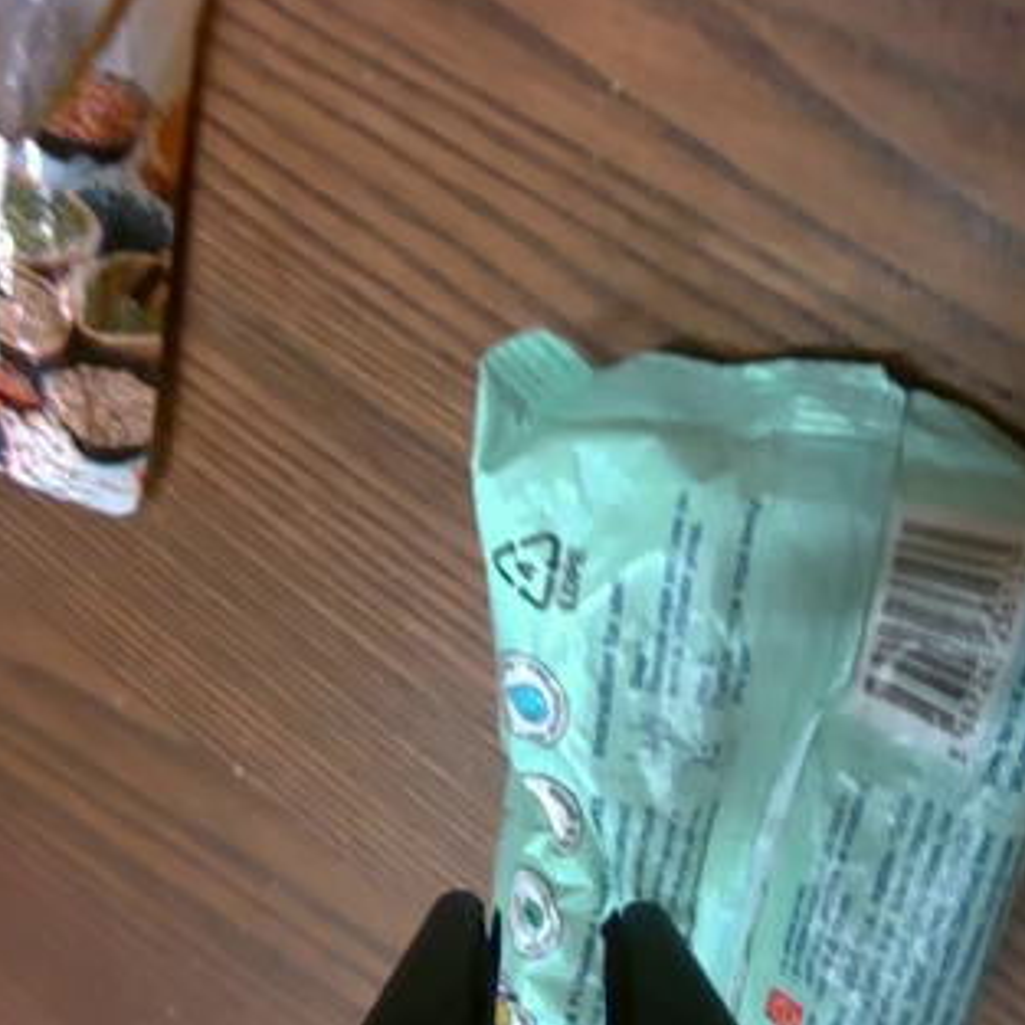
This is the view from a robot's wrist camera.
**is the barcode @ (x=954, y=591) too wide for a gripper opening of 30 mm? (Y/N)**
N

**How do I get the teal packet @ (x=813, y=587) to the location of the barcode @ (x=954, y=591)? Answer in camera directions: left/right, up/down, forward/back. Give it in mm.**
15 to the right, 0 down, 4 back

